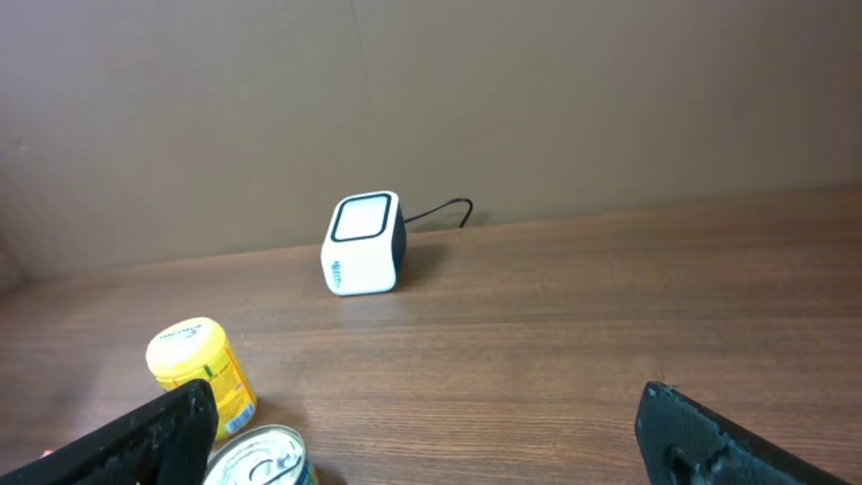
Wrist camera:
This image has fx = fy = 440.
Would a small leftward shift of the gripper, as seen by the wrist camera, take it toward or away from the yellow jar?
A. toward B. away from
A

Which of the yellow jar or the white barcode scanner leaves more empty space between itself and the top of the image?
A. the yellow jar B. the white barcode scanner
A

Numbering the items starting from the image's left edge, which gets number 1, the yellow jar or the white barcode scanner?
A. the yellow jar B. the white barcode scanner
A

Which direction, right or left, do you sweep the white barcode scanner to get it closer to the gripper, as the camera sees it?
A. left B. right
B

